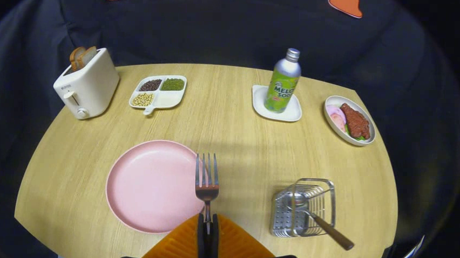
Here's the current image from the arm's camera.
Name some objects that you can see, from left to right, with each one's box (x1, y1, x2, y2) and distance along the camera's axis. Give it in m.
1. white toaster: [53, 48, 120, 120], 0.354 m
2. bread slice: [70, 47, 86, 72], 0.329 m
3. bread slice: [79, 46, 97, 68], 0.335 m
4. pink plate: [106, 140, 204, 233], 0.320 m
5. white divided dish: [128, 75, 187, 115], 0.455 m
6. white divided dish: [252, 85, 302, 122], 0.434 m
7. green bottle: [265, 48, 301, 113], 0.322 m
8. metal wire basket: [271, 178, 336, 237], 0.254 m

